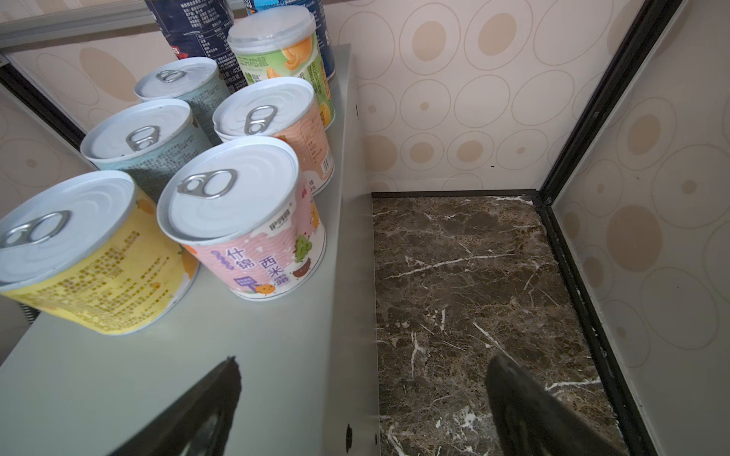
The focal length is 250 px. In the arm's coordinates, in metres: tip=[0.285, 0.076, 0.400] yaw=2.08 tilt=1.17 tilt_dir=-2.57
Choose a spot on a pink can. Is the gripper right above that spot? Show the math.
Pink can: pixel (237, 208)
Spot straight below the gripper: (398, 434)
Error right in the image ≈ -0.059 m
Error up in the image ≈ 0.066 m
Image right, in the arm's axes = (cos(yaw), sin(yaw)) = (cos(2.08), sin(2.08)) = (-0.487, 0.873)
Image up, in the arm's axes = (-sin(yaw), cos(yaw)) = (-0.873, -0.487)
Move = error right · image right + error up · image up = -0.059 · (-0.487, 0.873) + 0.066 · (-0.873, -0.487) = (-0.029, -0.084) m
New position = tip + move = (0.285, 0.076) + (-0.029, -0.084) = (0.256, -0.008) m
Distance to move = √((-0.029)² + (-0.084)²) = 0.089 m
Lined up (within 0.02 m)? 0.089 ≥ 0.02, so no
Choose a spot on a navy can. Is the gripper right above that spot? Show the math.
Navy can: pixel (194, 22)
Spot straight below the gripper: (398, 434)
Error right in the image ≈ -0.163 m
Error up in the image ≈ 0.293 m
Image right, in the arm's axes = (cos(yaw), sin(yaw)) = (cos(2.08), sin(2.08)) = (-0.487, 0.873)
Image up, in the arm's axes = (-sin(yaw), cos(yaw)) = (-0.873, -0.487)
Move = error right · image right + error up · image up = -0.163 · (-0.487, 0.873) + 0.293 · (-0.873, -0.487) = (-0.176, -0.285) m
New position = tip + move = (0.285, 0.076) + (-0.176, -0.285) = (0.109, -0.209) m
Distance to move = √((-0.176)² + (-0.285)²) = 0.335 m
Lined up (within 0.02 m)? 0.335 ≥ 0.02, so no
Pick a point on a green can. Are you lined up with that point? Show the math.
Green can: pixel (272, 38)
Spot straight below the gripper: (398, 434)
Error right in the image ≈ -0.062 m
Error up in the image ≈ 0.210 m
Image right, in the arm's axes = (cos(yaw), sin(yaw)) = (cos(2.08), sin(2.08)) = (-0.487, 0.873)
Image up, in the arm's axes = (-sin(yaw), cos(yaw)) = (-0.873, -0.487)
Move = error right · image right + error up · image up = -0.062 · (-0.487, 0.873) + 0.210 · (-0.873, -0.487) = (-0.153, -0.156) m
New position = tip + move = (0.285, 0.076) + (-0.153, -0.156) = (0.132, -0.080) m
Distance to move = √((-0.153)² + (-0.156)²) = 0.219 m
Lined up (within 0.02 m)? 0.219 ≥ 0.02, so no
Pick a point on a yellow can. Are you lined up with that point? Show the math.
Yellow can: pixel (92, 265)
Spot straight below the gripper: (398, 434)
Error right in the image ≈ -0.131 m
Error up in the image ≈ 0.047 m
Image right, in the arm's axes = (cos(yaw), sin(yaw)) = (cos(2.08), sin(2.08)) = (-0.487, 0.873)
Image up, in the arm's axes = (-sin(yaw), cos(yaw)) = (-0.873, -0.487)
Move = error right · image right + error up · image up = -0.131 · (-0.487, 0.873) + 0.047 · (-0.873, -0.487) = (0.023, -0.137) m
New position = tip + move = (0.285, 0.076) + (0.023, -0.137) = (0.308, -0.061) m
Distance to move = √(0.023² + (-0.137)²) = 0.139 m
Lined up (within 0.02 m)? 0.139 ≥ 0.02, so no
